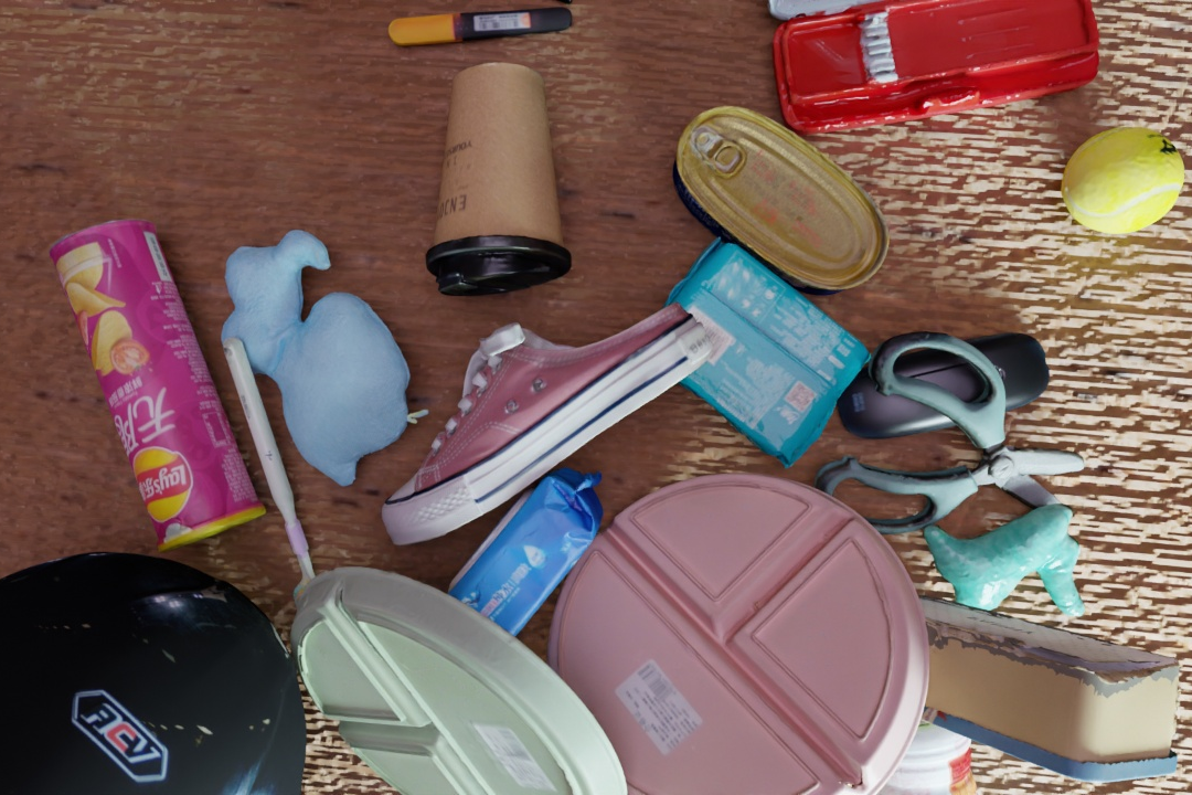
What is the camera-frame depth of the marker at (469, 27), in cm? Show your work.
Opposite edges: (388, 34), (572, 17)
Physical size across the view ≈ 12.5 cm
Size in pixels = √((572 - 388)² + (34 - 17)²) = 185 px
Focal length ≈ 1010 px
Distance = focal length · physical size / size in pixels = 1010 · 12.5 / 185 = 68.2 cm
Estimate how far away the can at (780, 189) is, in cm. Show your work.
Opposite edges: (680, 136), (879, 267)
Physical size across the view ≈ 15.4 cm
Size in pixels = √((879 - 680)² + (267 - 136)²) = 238 px
Distance = focal length · physical size / size in pixels = 1010 · 15.4 / 238 = 65.4 cm
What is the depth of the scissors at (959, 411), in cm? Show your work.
Opposite edges: (865, 367), (1056, 503)
Physical size across the view ≈ 14.7 cm
Size in pixels = √((1056 - 865)² + (503 - 367)²) = 234 px
Distance = focal length · physical size / size in pixels = 1010 · 14.7 / 234 = 63.4 cm
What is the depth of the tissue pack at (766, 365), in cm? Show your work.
Opposite edges: (675, 285), (832, 413)
Physical size across the view ≈ 13.0 cm
Size in pixels = √((832 - 675)² + (413 - 285)²) = 203 px
Distance = focal length · physical size / size in pixels = 1010 · 13.0 / 203 = 64.7 cm
